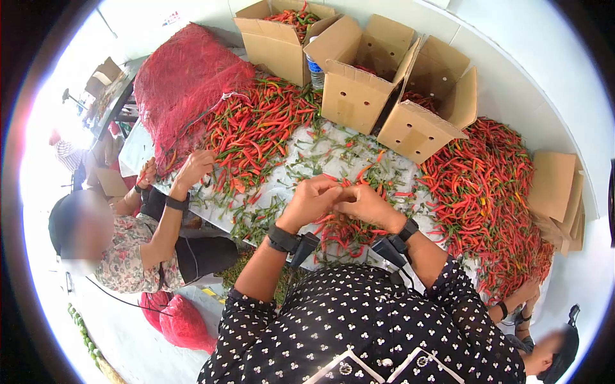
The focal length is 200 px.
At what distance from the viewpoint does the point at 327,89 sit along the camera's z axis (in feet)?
1.34

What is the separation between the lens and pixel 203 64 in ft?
1.57

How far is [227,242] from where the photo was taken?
80.2 centimetres

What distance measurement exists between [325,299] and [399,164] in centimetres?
43.1

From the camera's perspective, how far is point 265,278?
31.2 cm

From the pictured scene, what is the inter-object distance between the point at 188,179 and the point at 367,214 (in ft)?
1.42

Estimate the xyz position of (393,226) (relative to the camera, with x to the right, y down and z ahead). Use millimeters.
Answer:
(119, 40, 329)

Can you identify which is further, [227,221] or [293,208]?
[227,221]

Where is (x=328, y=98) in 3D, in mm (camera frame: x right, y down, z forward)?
(7, -262, 445)

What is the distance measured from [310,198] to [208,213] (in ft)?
1.09

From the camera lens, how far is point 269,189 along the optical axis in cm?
49.9

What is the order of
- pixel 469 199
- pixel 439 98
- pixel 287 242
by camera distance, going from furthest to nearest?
1. pixel 439 98
2. pixel 469 199
3. pixel 287 242

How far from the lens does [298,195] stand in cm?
34.4

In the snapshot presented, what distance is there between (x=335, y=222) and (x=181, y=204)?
0.41m

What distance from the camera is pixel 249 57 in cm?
51.4

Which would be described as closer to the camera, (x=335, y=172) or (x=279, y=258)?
(x=279, y=258)

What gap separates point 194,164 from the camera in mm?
420

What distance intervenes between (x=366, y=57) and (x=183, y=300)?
164.7cm

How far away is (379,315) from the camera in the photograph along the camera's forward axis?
199mm

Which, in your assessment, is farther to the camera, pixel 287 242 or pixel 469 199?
pixel 469 199

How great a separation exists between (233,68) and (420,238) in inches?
28.07

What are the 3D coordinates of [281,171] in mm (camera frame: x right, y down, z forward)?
(-117, -84, 509)

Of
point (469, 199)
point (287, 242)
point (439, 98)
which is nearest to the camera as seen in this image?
point (287, 242)
